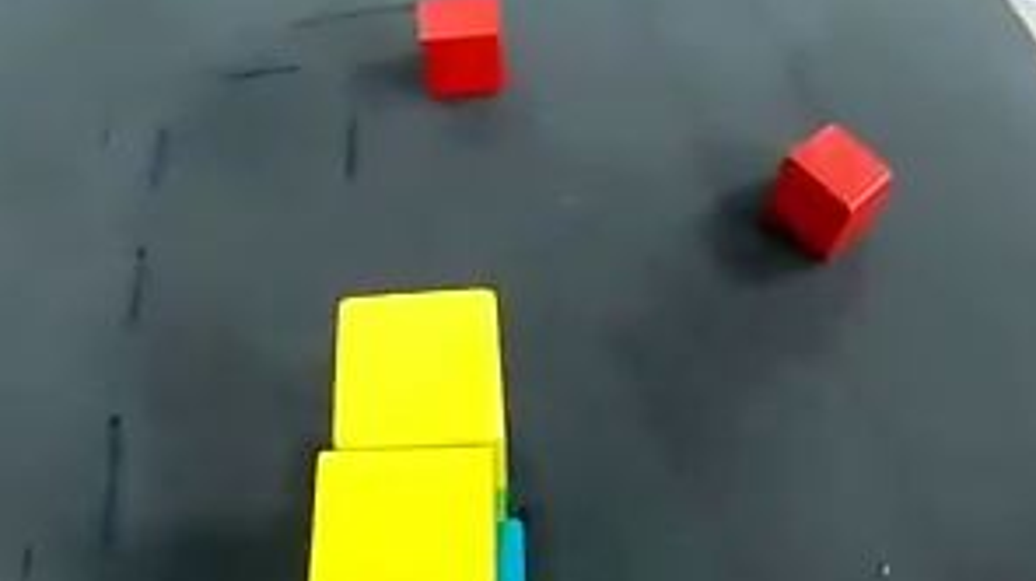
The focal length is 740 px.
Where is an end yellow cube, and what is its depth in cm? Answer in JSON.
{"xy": [421, 355], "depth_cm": 13.4}
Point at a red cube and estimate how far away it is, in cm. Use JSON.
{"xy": [831, 187], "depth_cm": 20.8}
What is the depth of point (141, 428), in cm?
23.6
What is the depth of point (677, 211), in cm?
24.7
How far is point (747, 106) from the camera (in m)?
0.27
